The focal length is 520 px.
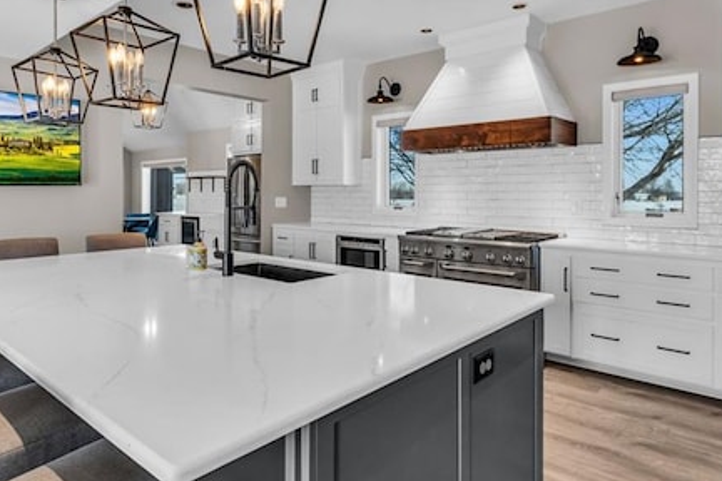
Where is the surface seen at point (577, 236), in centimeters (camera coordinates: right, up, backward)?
(172, 5, -420)

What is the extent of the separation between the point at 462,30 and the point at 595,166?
1559mm

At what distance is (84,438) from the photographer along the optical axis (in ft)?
5.03

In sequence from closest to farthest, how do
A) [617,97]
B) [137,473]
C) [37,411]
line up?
[137,473] → [37,411] → [617,97]

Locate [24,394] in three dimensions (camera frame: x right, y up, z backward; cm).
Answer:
(-105, -48, -163)

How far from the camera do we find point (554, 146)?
4135mm

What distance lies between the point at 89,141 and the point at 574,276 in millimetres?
4063

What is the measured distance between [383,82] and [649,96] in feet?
8.17

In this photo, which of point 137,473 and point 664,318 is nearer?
point 137,473

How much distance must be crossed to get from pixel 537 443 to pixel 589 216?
264 cm

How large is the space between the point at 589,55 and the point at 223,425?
416 centimetres

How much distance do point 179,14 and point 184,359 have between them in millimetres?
3442

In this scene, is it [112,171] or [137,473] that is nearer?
[137,473]

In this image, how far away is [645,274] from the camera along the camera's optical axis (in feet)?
11.3

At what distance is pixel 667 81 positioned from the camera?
373cm

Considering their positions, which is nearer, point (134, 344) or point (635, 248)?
point (134, 344)

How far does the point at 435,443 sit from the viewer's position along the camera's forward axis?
4.66 ft

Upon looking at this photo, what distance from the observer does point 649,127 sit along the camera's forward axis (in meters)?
3.93

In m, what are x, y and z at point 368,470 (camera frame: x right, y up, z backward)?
(0.01, -0.51, -1.21)

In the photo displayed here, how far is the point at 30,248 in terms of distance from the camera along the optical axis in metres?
3.16

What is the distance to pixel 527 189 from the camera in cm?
445

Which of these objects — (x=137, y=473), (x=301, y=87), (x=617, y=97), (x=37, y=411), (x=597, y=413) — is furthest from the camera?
(x=301, y=87)

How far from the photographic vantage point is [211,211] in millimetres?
8490
